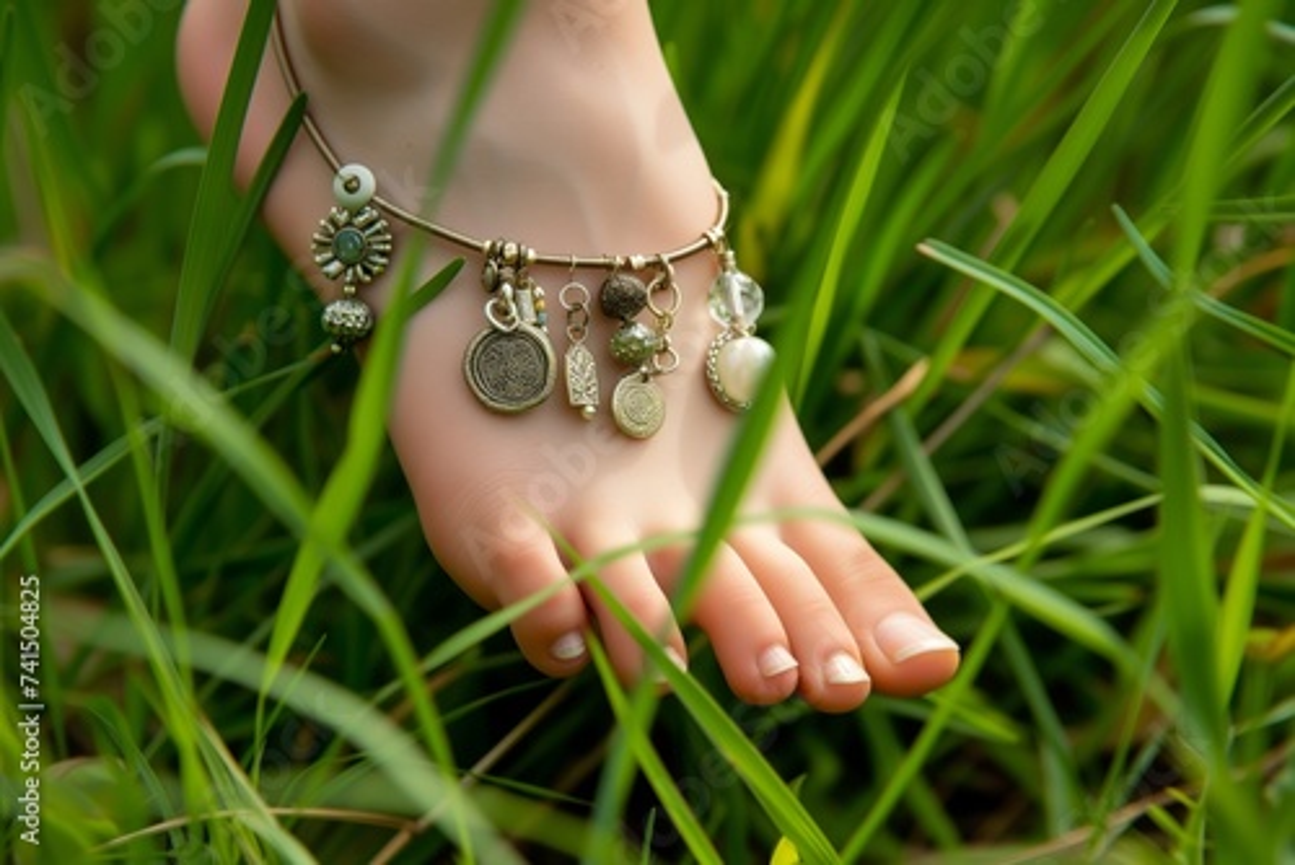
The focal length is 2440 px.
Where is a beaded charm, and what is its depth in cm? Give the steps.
Position in the image: (350, 252)
Edges: (343, 350), (356, 164)
Span in pixels = √((356 − 343)² + (350 − 164)²) = 186 px
Physical span ≈ 3.1 cm
Depth = focal length × physical span / span in pixels = 2440 × 3.1 / 186 = 40.7 cm
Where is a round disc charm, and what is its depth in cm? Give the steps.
Position in the image: (511, 369)
Edges: (464, 371), (555, 366)
Span in pixels = √((555 − 464)² + (371 − 366)²) = 91 px
Physical span ≈ 1.5 cm
Depth = focal length × physical span / span in pixels = 2440 × 1.5 / 91 = 40.2 cm
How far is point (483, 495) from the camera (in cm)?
39.1
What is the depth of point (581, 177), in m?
0.410
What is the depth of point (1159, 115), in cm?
53.0
